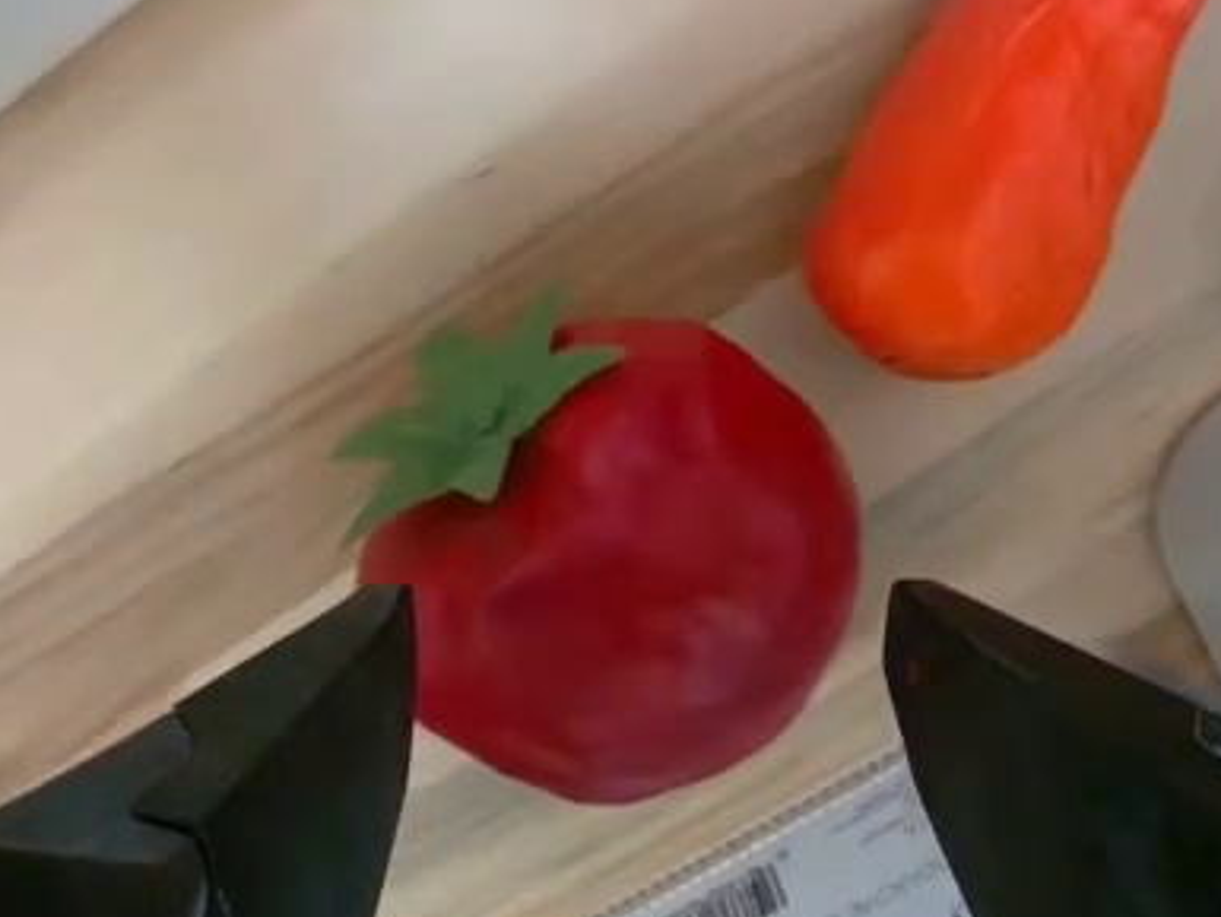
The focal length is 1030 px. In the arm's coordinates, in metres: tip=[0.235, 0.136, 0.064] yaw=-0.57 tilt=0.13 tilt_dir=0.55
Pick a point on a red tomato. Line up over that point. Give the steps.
Red tomato: at (626, 560)
Going straight down, the gripper lands at: (635, 584)
Error right in the image ≈ -0.002 m
Error up in the image ≈ 0.003 m
Image right, in the arm's axes = (cos(yaw), sin(yaw)) = (cos(-0.57), sin(-0.57)) = (0.842, -0.540)
Image up, in the arm's axes = (-sin(yaw), cos(yaw)) = (0.540, 0.842)
Move = error right × image right + error up × image up = -0.002 × (0.842, -0.540) + 0.003 × (0.540, 0.842) = (0.000, 0.004) m
New position = tip + move = (0.235, 0.136) + (0.000, 0.004) = (0.235, 0.140) m
Length of the move = √(0.000² + 0.004²) = 0.004 m
Already lined up (within 0.02 m)? 0.004 < 0.02, so yes
